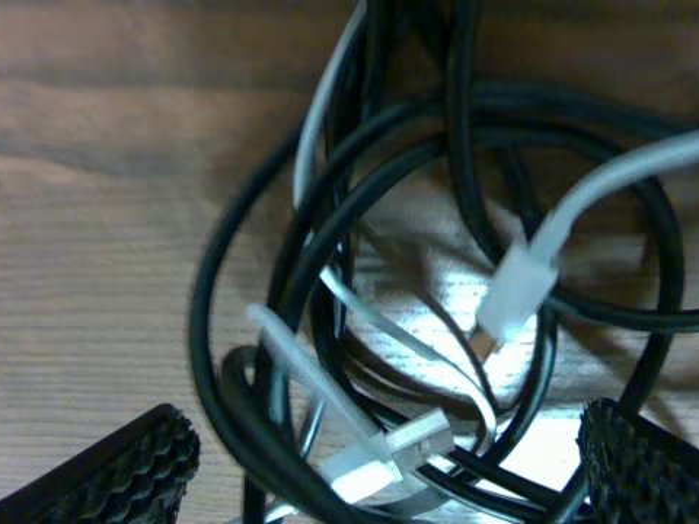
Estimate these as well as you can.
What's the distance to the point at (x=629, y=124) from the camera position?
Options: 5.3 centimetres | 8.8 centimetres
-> 8.8 centimetres
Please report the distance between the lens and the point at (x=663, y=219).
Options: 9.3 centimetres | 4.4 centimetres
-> 9.3 centimetres
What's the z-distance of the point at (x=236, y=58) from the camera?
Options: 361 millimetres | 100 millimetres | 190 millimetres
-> 100 millimetres
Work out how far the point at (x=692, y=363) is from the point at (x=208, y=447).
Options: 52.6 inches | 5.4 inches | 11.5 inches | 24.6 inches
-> 5.4 inches
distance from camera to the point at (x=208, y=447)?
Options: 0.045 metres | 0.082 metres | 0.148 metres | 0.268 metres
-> 0.148 metres
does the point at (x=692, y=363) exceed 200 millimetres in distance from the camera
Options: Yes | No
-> No
